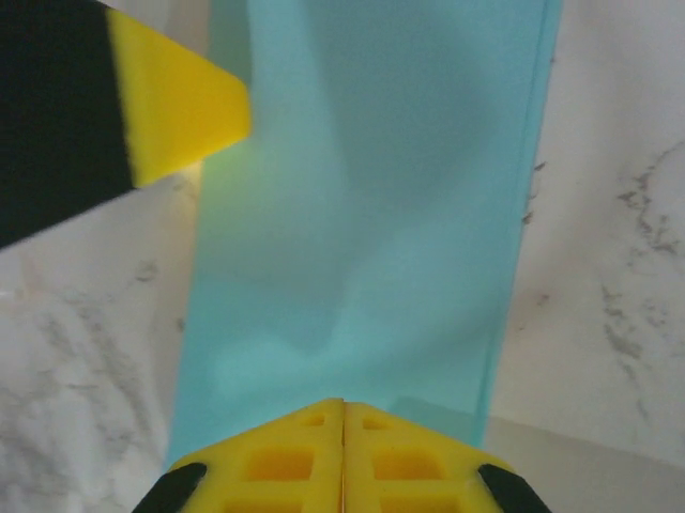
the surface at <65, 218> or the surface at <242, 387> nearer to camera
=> The surface at <65, 218>
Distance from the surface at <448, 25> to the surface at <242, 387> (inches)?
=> 4.5 inches
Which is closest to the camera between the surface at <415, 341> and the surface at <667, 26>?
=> The surface at <667, 26>
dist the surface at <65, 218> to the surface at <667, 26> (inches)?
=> 4.7 inches
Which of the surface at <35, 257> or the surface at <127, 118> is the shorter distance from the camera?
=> The surface at <127, 118>
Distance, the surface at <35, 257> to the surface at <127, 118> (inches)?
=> 6.4 inches
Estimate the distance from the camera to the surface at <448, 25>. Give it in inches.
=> 3.6 inches
